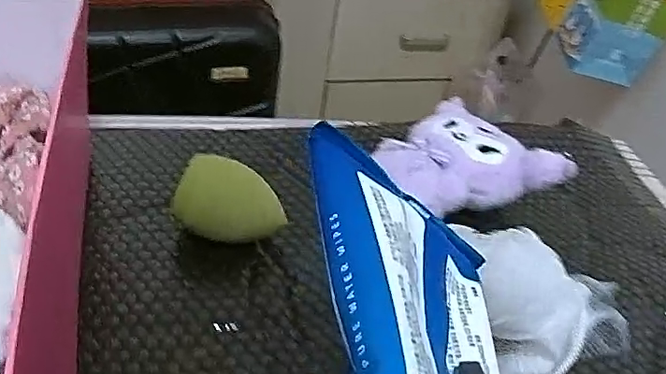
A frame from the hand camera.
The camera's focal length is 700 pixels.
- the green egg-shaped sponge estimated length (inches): 2
